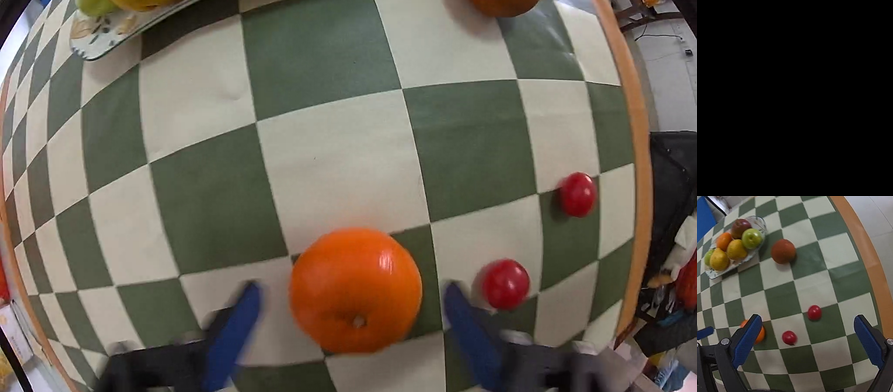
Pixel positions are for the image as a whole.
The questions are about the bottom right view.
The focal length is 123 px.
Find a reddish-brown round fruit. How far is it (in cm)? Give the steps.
Location: (783, 253)
Edge pixels: (774, 261), (792, 243)
Size in the image = sqrt((792 - 774)^2 + (261 - 243)^2) = 25 px
Physical size: about 5.4 cm
Depth = focal length * physical size / size in the image = 123 * 5.4 / 25 = 26.6 cm
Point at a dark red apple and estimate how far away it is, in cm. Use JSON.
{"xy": [740, 226], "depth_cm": 27.5}
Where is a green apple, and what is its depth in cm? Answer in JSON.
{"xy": [752, 238], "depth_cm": 25.9}
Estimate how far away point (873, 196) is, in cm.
103.6
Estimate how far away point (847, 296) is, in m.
0.251
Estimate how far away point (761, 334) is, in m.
0.250
